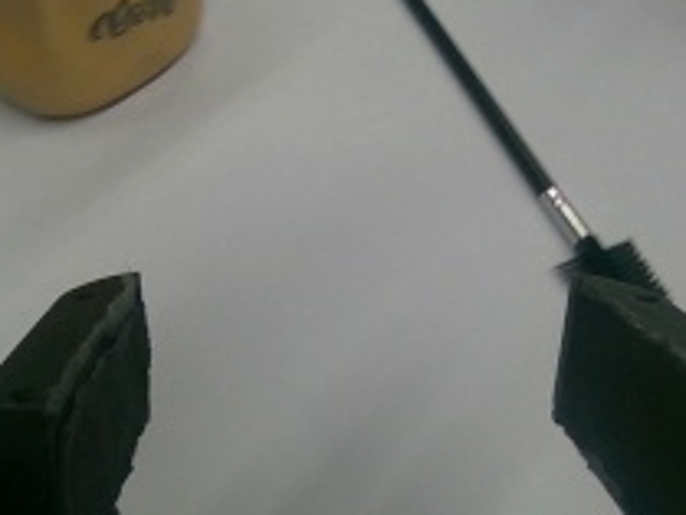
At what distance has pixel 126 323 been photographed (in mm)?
90

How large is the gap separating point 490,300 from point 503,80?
94 millimetres

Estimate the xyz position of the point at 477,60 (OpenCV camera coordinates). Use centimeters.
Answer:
(4.9, -7.2, 26.7)

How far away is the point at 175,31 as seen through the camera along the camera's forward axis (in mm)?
239

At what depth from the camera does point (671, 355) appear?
0.079 meters

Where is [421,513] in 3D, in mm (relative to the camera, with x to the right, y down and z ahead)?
(19, 63, 174)

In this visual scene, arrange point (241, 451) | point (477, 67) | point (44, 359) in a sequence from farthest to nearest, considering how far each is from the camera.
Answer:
point (477, 67) → point (241, 451) → point (44, 359)

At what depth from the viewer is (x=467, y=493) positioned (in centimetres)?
17.8

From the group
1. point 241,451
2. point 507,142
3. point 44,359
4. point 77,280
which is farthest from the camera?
point 507,142

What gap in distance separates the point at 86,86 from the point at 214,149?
0.045m

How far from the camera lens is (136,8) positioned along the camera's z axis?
0.216m

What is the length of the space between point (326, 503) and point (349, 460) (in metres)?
0.012

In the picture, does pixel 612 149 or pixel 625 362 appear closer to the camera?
pixel 625 362

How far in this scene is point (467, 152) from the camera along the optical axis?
0.793 feet

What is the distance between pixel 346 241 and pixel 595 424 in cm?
13.2

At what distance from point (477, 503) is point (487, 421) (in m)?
0.022

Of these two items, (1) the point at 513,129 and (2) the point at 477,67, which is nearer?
(1) the point at 513,129

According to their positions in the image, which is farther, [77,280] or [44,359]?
[77,280]

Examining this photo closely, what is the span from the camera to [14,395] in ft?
0.223

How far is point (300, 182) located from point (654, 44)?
0.152 m

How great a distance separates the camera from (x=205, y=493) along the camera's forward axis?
0.563ft

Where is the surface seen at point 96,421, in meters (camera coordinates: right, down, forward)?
(-0.027, 0.018, 0.077)

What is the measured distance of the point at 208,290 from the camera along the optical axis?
0.204 meters
